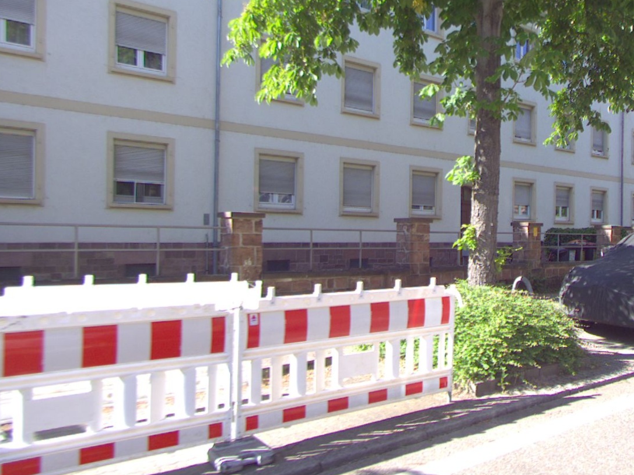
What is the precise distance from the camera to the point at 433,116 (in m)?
6.91

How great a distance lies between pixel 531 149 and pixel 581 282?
15015 mm

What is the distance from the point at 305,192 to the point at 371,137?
2.89 m

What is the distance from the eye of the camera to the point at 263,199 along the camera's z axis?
1633 cm

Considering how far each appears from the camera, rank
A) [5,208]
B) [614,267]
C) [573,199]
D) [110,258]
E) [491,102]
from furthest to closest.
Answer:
[573,199] > [110,258] > [5,208] > [614,267] > [491,102]

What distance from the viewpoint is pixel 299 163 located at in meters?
16.7

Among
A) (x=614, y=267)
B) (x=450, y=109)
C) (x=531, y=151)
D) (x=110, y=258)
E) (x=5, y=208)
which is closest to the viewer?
(x=450, y=109)

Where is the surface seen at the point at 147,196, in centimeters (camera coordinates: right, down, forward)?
(-399, -96, 1477)

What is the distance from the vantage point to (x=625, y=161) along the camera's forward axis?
25.7m

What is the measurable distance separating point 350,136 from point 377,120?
1.20 meters

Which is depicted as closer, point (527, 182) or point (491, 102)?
point (491, 102)

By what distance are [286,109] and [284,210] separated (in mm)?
2720

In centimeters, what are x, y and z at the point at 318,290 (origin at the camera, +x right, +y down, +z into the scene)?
(5, 86, 993)

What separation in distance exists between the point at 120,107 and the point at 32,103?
68.3 inches

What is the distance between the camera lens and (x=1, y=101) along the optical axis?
13.1m

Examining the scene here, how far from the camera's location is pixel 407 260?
36.7 ft

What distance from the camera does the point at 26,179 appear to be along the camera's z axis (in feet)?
44.2

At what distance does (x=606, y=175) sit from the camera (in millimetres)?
24904

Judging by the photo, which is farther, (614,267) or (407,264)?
(407,264)

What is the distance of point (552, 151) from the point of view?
74.6 feet

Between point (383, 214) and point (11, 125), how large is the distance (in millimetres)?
9942

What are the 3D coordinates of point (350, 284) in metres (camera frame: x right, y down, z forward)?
(0.62, 0.79, 10.33)

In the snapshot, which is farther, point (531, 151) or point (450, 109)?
point (531, 151)
